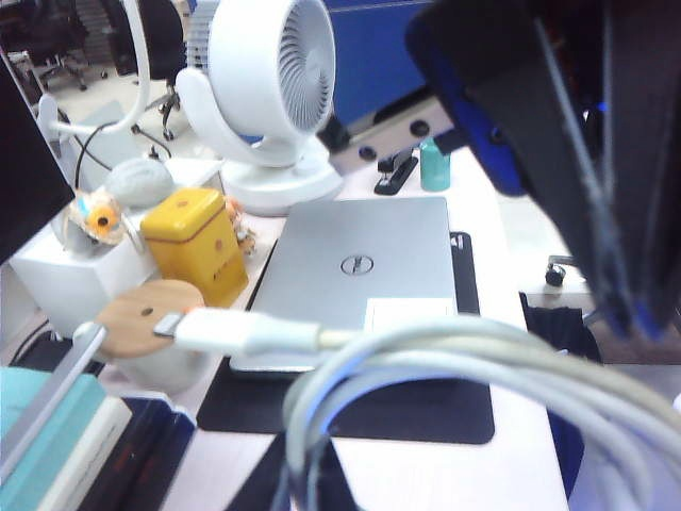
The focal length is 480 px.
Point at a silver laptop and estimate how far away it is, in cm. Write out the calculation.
Position in the image: (344, 252)
Endpoints: (266, 268), (452, 261)
Size in pixels = √((452 - 266)² + (268 - 261)²) = 186 px
Real size ≈ 22.7 cm
Depth = focal length · real size / size in pixels = 480 · 22.7 / 186 = 58.6 cm
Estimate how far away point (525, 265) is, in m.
1.803
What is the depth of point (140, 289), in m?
0.499
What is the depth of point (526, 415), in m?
0.420
